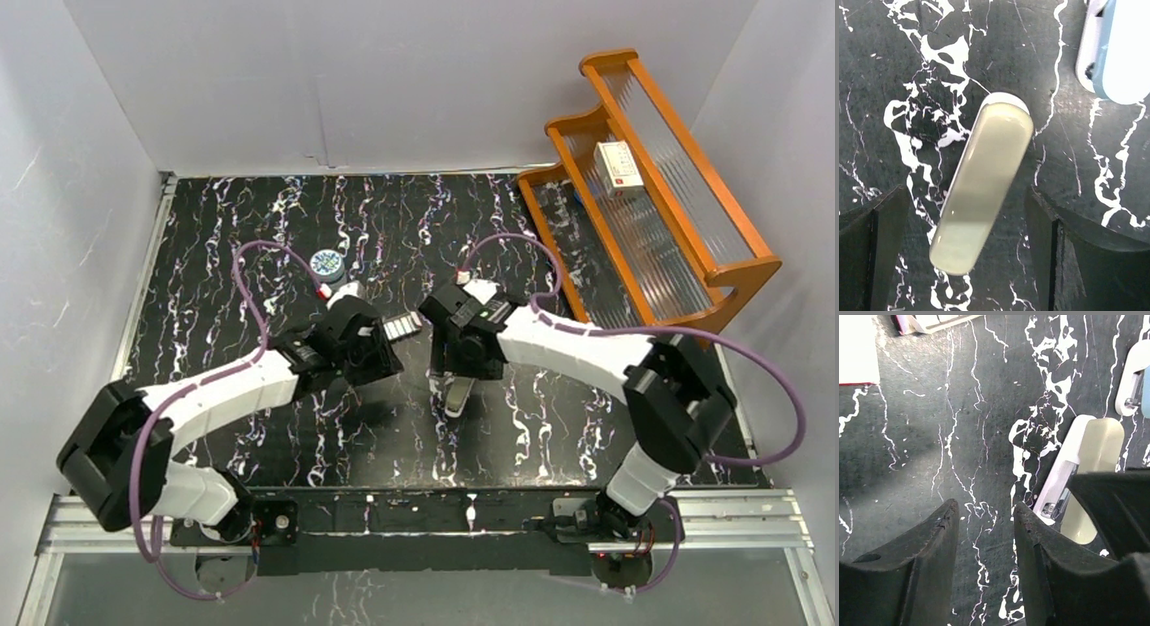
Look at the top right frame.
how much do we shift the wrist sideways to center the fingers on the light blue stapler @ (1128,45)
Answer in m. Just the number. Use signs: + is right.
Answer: 0.07
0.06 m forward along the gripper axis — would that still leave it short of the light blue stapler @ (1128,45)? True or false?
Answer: False.
